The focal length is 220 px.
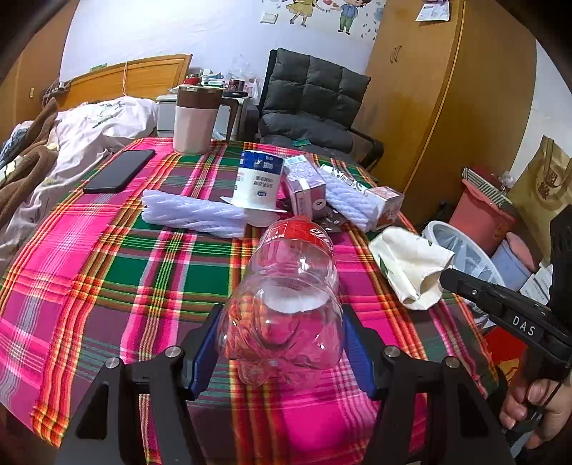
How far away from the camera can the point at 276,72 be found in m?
0.66

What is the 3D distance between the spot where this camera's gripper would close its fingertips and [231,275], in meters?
0.07

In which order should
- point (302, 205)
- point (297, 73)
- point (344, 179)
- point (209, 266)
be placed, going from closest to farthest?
point (209, 266) → point (302, 205) → point (344, 179) → point (297, 73)

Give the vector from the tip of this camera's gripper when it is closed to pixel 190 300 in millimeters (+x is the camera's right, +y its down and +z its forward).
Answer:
(-71, 3, 24)

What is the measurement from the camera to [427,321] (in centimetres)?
18.9

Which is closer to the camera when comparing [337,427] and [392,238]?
[337,427]

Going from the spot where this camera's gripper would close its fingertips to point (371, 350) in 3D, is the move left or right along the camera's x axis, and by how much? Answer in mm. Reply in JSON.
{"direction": "right", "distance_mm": 34}

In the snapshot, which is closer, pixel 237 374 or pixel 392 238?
pixel 237 374

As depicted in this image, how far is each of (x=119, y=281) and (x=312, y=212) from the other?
208 millimetres

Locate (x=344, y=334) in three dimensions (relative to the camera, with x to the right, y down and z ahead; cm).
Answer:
(2.9, 3.9, 9.5)

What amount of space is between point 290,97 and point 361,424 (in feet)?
3.19

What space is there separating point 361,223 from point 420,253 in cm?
9.2

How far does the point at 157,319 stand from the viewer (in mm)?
133

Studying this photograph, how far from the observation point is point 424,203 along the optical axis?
2.254ft

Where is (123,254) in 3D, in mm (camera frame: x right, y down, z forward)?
(-150, 3, 165)

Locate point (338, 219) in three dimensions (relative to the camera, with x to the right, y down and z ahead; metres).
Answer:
(0.069, -0.040, 0.272)

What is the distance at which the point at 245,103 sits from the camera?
0.75m

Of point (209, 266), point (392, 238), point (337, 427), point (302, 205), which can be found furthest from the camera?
point (302, 205)

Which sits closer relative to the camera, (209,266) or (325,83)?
(209,266)

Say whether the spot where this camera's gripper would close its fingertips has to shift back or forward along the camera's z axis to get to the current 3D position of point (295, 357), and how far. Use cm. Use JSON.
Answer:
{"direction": "back", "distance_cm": 4.5}

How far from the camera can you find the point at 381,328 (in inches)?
6.79

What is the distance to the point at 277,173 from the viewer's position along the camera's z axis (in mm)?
224

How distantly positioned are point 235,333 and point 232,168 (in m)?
0.32

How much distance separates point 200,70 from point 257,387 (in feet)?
4.86

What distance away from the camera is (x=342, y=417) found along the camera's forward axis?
0.11 m

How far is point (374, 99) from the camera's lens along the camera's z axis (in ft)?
2.77

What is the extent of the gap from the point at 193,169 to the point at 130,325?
271 mm
